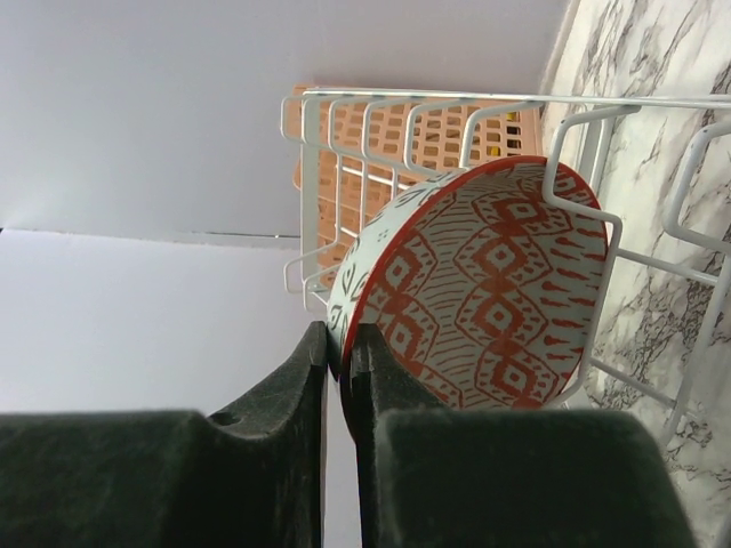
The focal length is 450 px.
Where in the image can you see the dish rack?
(457, 103)

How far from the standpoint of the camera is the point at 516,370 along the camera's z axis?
0.191m

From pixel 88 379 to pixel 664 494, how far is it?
807 mm

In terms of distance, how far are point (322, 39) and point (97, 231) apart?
1.964 feet

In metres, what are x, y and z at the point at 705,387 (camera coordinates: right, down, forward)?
(0.123, 0.041, 0.162)

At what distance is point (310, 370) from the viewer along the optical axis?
0.101 meters

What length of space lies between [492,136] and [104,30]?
1.454ft

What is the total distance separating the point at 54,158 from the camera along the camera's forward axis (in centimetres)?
67.8

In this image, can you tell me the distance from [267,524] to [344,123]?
45.7 centimetres

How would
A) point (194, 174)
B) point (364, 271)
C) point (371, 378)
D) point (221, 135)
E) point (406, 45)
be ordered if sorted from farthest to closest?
point (194, 174)
point (221, 135)
point (406, 45)
point (364, 271)
point (371, 378)

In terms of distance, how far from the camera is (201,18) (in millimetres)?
471

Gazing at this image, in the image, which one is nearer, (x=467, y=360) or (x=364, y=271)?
(x=364, y=271)

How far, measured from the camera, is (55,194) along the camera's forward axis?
0.750 metres

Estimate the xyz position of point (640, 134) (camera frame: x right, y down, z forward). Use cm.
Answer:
(14.3, -7.4, 23.3)

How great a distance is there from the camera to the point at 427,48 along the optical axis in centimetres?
46.4

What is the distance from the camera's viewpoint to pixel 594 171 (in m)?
0.277

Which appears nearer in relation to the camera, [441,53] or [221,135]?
[441,53]

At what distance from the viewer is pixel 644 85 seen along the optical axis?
0.764 feet

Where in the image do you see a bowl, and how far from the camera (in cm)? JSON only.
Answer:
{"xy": [491, 287], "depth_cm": 18.7}
